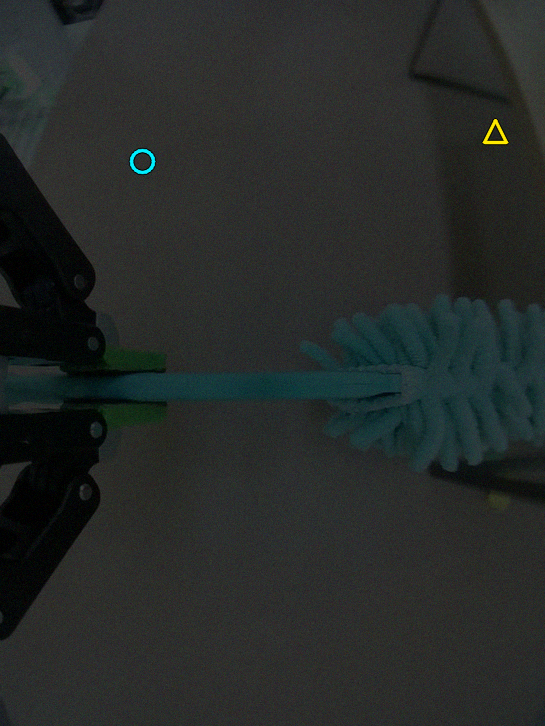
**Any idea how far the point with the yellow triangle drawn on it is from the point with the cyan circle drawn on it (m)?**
0.364 m

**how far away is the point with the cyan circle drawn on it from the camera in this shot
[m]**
0.334 m

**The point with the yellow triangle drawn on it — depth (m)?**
0.336 m

